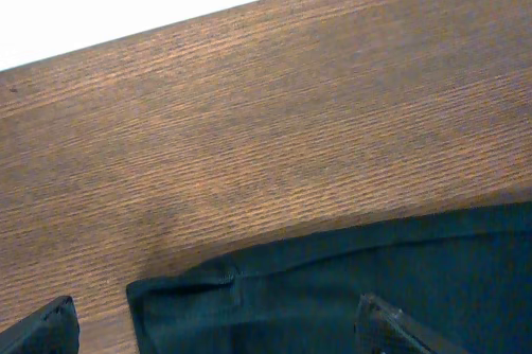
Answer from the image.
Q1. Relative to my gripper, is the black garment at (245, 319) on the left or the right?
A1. Right.

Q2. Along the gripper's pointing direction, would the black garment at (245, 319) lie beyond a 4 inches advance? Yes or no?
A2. No.

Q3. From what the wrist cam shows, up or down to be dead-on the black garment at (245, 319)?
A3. Down.

